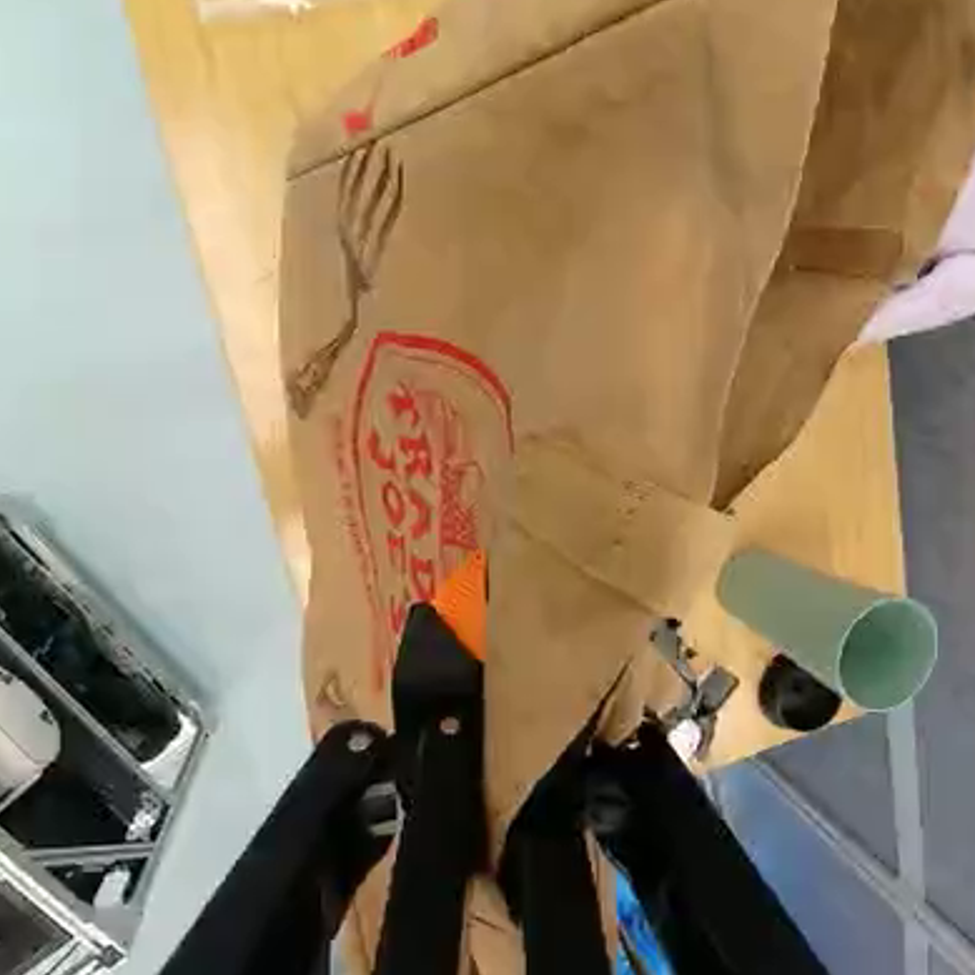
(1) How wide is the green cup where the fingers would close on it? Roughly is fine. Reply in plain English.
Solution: Close to 0.08 meters.
